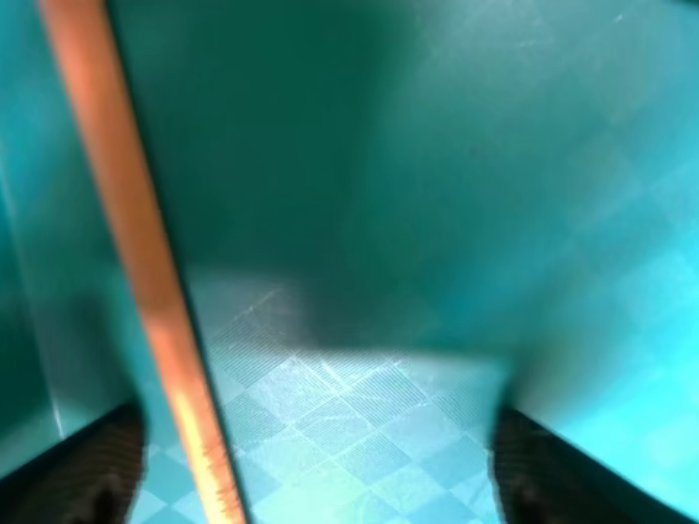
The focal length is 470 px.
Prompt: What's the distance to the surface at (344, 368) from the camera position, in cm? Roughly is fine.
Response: roughly 9 cm

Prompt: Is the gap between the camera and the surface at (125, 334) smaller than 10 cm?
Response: yes

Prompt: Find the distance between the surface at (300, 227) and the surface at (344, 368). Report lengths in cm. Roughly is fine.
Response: roughly 3 cm

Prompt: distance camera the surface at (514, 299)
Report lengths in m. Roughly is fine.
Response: roughly 0.09 m

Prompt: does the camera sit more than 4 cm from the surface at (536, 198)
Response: yes

